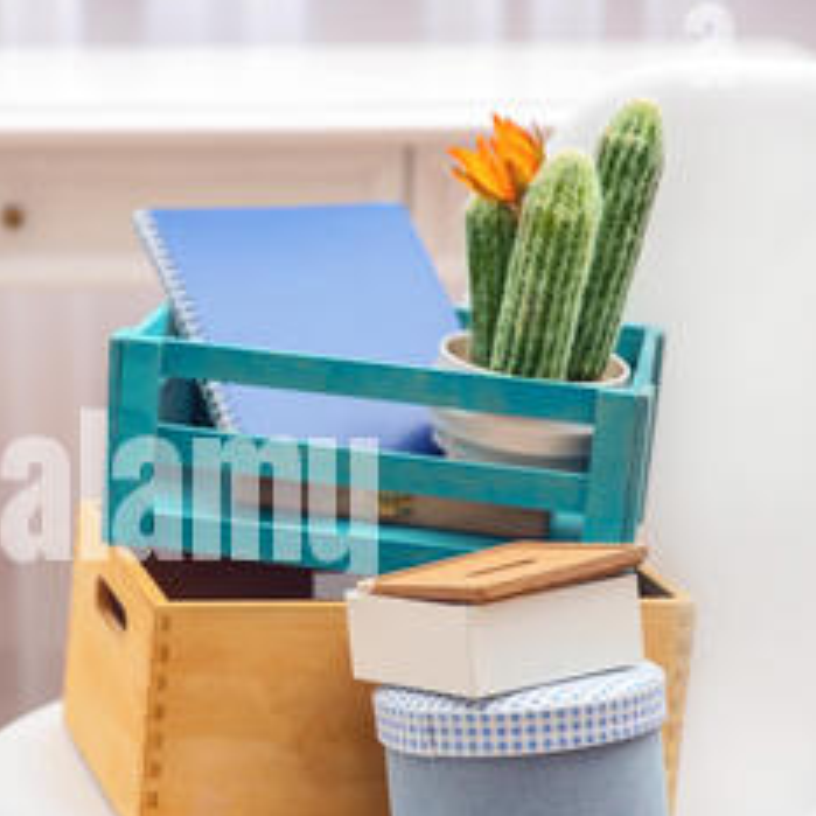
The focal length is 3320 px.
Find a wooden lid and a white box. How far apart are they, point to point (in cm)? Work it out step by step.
Wooden lid: at (509, 572), depth ≈ 153.9 cm
White box: at (495, 639), depth ≈ 153.3 cm
Difference in the image plane ≈ 3.1 cm
Depth difference = 153.9 - 153.3 = 0.6 cm
Distance = √(difference in the image plane² + depth difference²) = √(3.1² + 0.6²) = 3.2 cm
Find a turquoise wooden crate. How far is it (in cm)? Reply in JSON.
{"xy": [351, 544], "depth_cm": 163.4}
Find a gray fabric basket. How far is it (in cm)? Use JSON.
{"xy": [527, 810], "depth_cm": 155.5}
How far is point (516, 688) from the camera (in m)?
1.545
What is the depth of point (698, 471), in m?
1.852
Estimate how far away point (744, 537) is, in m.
1.822
